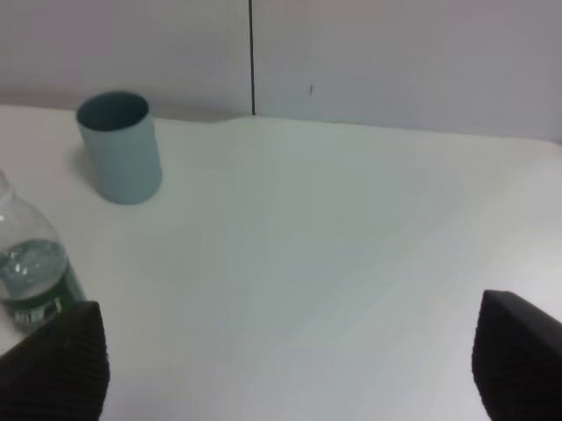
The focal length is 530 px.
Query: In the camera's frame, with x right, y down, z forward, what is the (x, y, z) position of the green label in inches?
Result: (-7.8, 3.2, 16.6)
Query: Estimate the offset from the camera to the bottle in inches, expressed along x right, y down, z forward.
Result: (-7.2, 2.3, 16.1)
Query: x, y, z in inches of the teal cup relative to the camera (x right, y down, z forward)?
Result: (-6.4, -4.0, 22.0)
